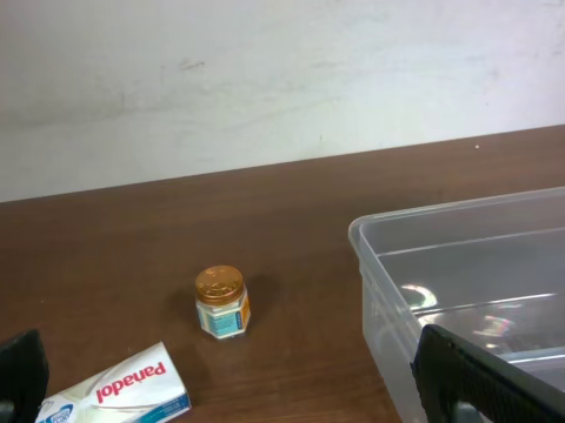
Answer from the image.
> How far must I push the gripper forward so the fingertips line up with the box near (487, 266)?
177 mm
> does the gripper need to shift left to line up with the box near (487, 266)
(Y/N)
N
> if the hand moves 300 mm straight ahead, does it still fall short of the jar near (224, 311)
(Y/N)
N
> Which way, and how far, should the hand shift sideways to be centered on the jar near (224, 311)?
Left: 7 mm
